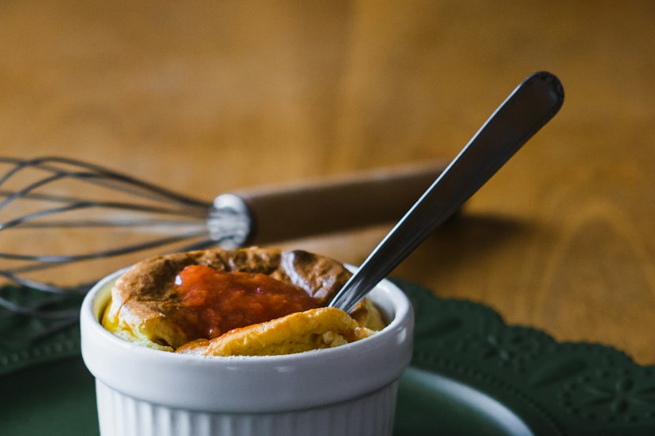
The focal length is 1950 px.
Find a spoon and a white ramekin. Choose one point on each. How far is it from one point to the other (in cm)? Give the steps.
Spoon: at (460, 180), depth ≈ 55.5 cm
White ramekin: at (247, 421), depth ≈ 53.9 cm
Gap across the image ≈ 9.2 cm
Depth gap = 55.5 − 53.9 = 1.6 cm
Total distance = √(gap across the image² + depth gap²) = √(9.2² + 1.6²) = 9.3 cm
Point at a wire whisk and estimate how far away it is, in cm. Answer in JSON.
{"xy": [124, 223], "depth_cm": 71.7}
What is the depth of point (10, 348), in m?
0.659
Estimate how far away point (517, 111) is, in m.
0.547
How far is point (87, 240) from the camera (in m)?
0.823
